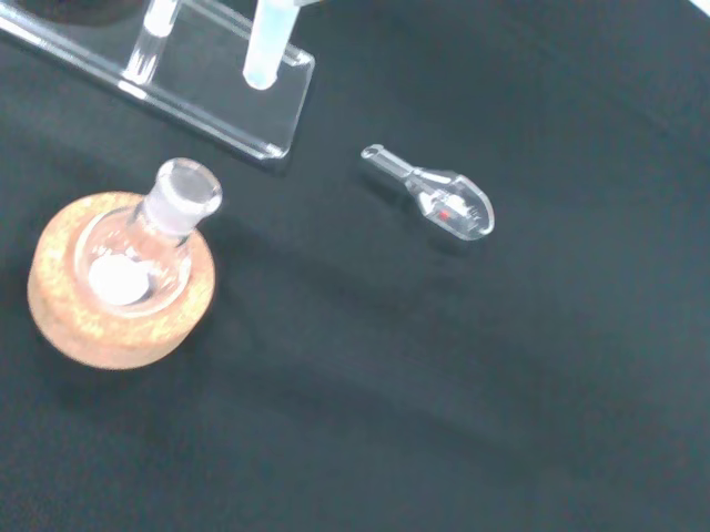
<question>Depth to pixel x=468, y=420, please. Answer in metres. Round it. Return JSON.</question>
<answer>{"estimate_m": 0.42}</answer>
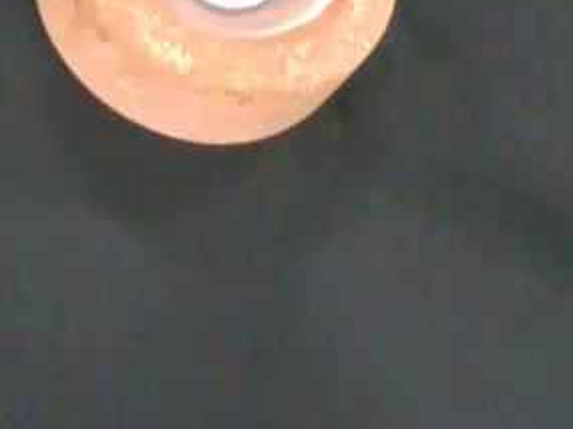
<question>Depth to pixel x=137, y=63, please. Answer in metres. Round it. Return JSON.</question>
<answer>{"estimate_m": 0.26}</answer>
